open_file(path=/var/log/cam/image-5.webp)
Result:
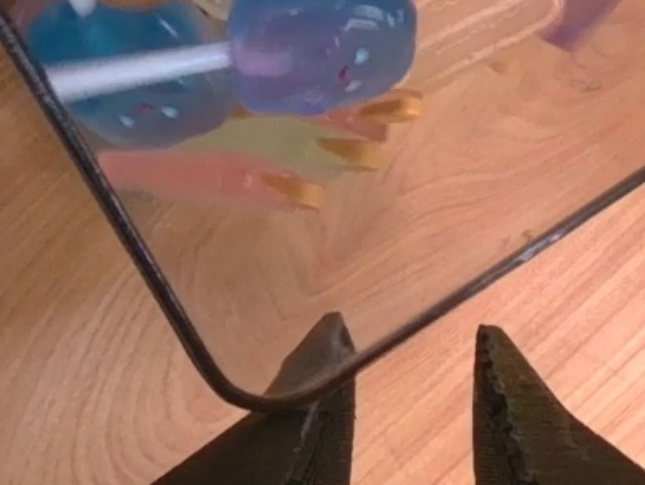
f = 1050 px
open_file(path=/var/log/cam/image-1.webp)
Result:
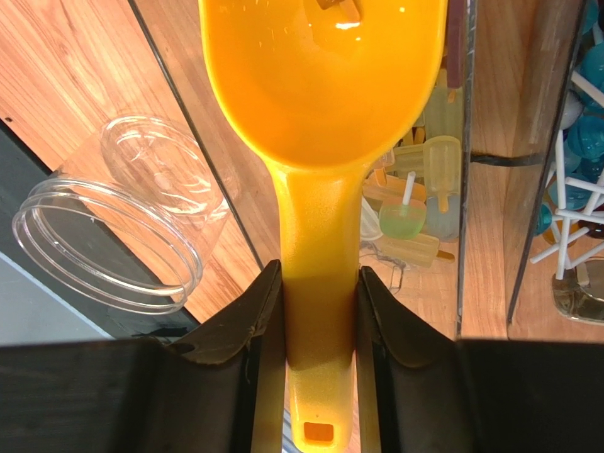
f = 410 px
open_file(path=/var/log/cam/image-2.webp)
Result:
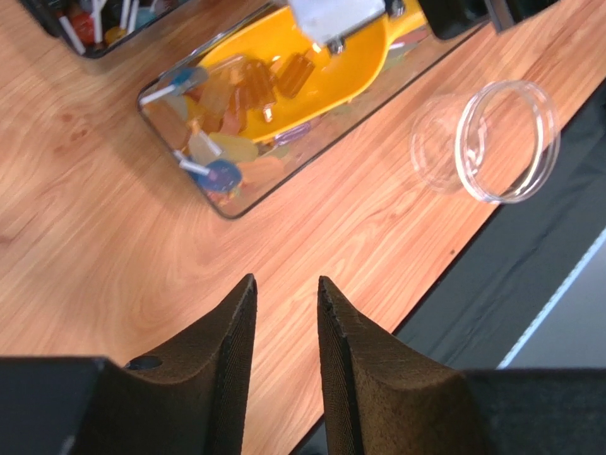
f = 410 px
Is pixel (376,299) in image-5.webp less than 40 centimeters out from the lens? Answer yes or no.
Yes.
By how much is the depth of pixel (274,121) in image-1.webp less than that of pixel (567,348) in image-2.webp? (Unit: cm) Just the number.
32.8
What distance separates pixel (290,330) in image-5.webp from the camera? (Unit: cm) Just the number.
17.9
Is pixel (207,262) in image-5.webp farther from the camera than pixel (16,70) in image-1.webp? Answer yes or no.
No.
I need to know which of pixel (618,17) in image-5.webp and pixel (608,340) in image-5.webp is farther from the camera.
pixel (608,340) in image-5.webp
